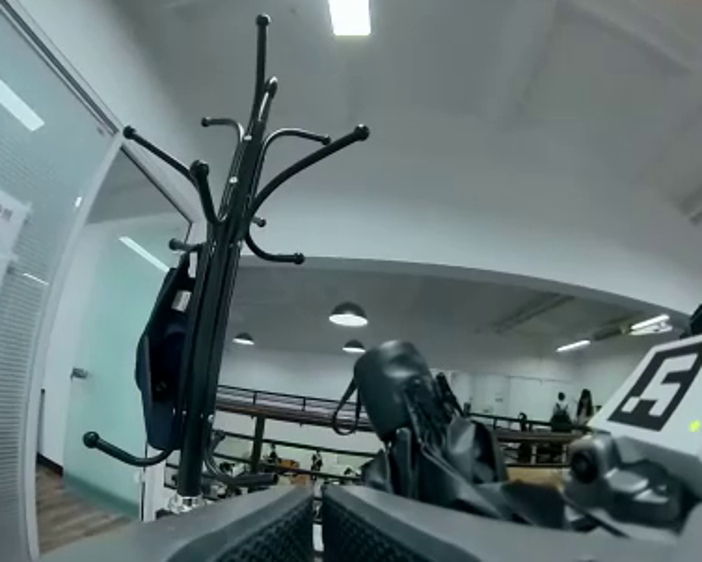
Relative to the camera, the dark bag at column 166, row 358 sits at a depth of 32.7 cm.
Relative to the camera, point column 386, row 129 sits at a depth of 253.8 cm.
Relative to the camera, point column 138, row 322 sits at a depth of 167.8 cm.
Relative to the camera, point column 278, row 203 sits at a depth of 232.4 cm.
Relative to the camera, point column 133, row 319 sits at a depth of 168.7 cm.
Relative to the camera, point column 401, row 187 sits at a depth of 233.4 cm.
